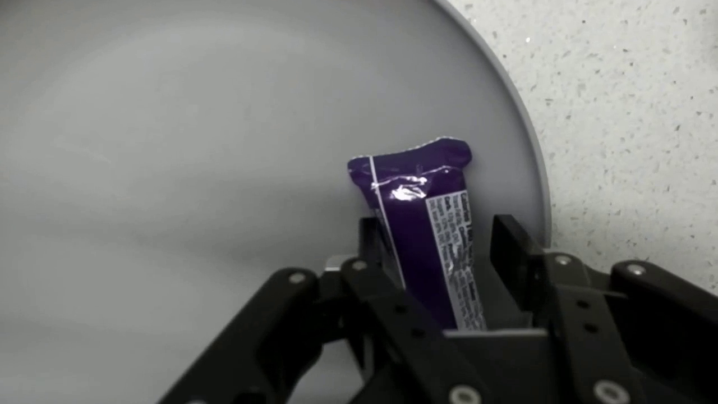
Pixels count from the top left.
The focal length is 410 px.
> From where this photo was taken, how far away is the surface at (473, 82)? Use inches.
I'd say 6.4 inches.
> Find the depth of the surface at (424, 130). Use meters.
Maybe 0.172 meters.
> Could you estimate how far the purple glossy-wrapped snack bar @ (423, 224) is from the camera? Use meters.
It's roughly 0.160 meters from the lens.
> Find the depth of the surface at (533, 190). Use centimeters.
It's about 17.7 centimeters away.
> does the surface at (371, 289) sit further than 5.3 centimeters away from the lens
yes
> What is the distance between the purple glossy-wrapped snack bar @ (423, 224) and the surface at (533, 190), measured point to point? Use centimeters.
Close to 5.4 centimeters.
